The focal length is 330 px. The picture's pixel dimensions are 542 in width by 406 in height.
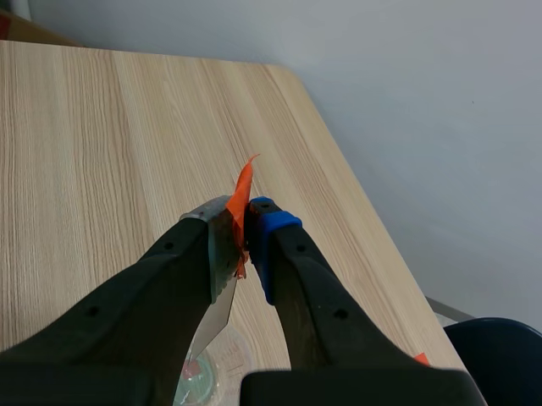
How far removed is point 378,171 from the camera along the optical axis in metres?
0.959

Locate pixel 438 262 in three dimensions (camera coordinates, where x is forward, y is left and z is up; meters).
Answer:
(1.224, -0.604, -0.230)

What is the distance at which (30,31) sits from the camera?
2.504 feet

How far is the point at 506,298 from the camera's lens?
129.3 cm

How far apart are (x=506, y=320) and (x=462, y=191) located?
51.4cm

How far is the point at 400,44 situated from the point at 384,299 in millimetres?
520

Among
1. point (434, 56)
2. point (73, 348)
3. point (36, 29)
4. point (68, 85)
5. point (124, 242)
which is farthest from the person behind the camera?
point (36, 29)

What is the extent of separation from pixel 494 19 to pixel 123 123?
698 mm

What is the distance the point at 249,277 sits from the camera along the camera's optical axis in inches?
18.11

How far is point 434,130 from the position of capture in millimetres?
820

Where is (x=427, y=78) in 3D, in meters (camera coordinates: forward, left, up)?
(0.729, -0.336, 0.272)

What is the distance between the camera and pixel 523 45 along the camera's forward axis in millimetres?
636

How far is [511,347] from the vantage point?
499 mm

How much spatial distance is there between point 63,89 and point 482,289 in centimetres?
148.2

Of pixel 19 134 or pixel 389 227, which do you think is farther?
pixel 389 227

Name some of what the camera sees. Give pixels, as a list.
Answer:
- strip (218, 314)

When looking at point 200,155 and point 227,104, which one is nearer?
point 200,155

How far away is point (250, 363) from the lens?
1.306 ft
